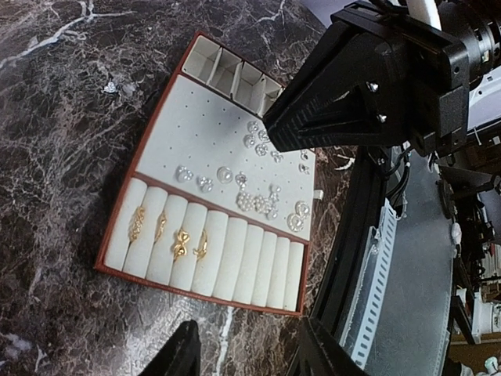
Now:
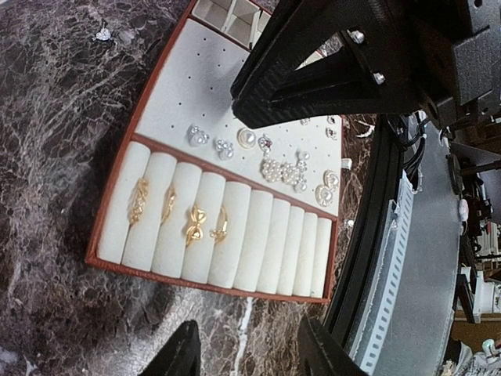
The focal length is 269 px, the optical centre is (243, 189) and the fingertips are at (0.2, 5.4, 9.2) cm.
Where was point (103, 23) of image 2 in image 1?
[109, 76]
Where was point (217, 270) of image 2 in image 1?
[198, 281]
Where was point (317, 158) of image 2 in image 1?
[289, 191]
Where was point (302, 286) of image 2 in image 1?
[275, 299]
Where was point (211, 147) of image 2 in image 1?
[195, 183]
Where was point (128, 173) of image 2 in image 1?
[130, 202]
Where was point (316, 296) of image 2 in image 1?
[289, 309]
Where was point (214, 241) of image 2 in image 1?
[197, 258]
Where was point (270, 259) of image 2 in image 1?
[245, 275]
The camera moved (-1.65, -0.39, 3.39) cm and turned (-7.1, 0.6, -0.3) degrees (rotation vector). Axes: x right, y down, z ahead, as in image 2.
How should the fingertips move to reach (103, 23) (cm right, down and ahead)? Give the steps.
Same point in image 1: (109, 76)
Lens distortion: too large to triangulate
Depth ≈ 13.2 cm
Right of the camera ≈ -8.9 cm
Down from the camera ≈ -10.5 cm
From the fingertips = (right, down, depth) − fingertips = (-8.9, -10.5, 13.2) − (0.2, 5.4, 9.2) = (-9.1, -15.9, 4.0) cm
Between the fingers? no
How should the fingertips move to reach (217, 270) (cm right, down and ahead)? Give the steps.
Same point in image 1: (198, 281)
Lens distortion: too large to triangulate
Depth ≈ 12.9 cm
Right of the camera = (x − centre x) × depth / focal length = (217 − 243) × 12.9 / 269 = -1.2 cm
Down from the camera = (y − centre y) × depth / focal length = (270 − 189) × 12.9 / 269 = 3.9 cm
From the fingertips = (right, down, depth) − fingertips = (-1.2, 3.9, 12.9) − (0.2, 5.4, 9.2) = (-1.4, -1.5, 3.7) cm
Between the fingers? no
